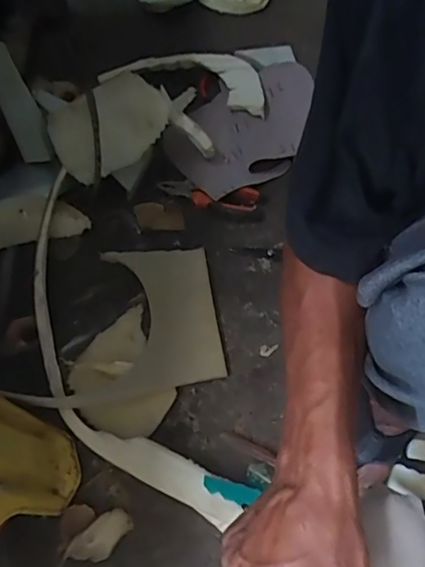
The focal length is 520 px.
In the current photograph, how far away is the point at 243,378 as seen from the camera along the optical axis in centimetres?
65.0

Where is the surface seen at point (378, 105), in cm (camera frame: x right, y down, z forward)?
(8.7, -9.2, 27.3)

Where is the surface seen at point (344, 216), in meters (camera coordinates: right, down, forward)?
(0.088, -0.044, 0.348)

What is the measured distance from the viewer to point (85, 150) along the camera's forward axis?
0.737 metres

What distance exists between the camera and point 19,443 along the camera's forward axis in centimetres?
51.3

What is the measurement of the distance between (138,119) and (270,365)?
0.383 meters

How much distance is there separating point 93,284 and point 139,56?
42.1 cm

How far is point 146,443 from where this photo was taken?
0.572 meters

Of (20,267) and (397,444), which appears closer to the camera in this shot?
(397,444)

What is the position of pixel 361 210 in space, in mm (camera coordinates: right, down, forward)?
(100, -49, 347)

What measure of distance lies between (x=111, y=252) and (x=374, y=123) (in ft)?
1.578

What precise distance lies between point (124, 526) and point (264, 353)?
261 mm

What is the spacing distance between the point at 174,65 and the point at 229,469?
663mm

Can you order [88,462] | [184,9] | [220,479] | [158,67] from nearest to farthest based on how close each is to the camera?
[220,479] → [88,462] → [158,67] → [184,9]

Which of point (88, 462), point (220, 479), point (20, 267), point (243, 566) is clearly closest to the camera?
point (243, 566)

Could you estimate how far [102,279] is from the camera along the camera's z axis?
2.328ft

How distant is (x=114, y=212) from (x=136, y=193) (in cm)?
4.2

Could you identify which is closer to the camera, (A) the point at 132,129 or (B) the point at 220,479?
(B) the point at 220,479

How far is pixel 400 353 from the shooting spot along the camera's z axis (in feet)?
0.915

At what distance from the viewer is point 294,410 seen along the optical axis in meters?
0.338

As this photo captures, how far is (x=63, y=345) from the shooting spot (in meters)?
0.660

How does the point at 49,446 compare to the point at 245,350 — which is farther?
the point at 245,350

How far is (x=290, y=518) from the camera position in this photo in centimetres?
29.6
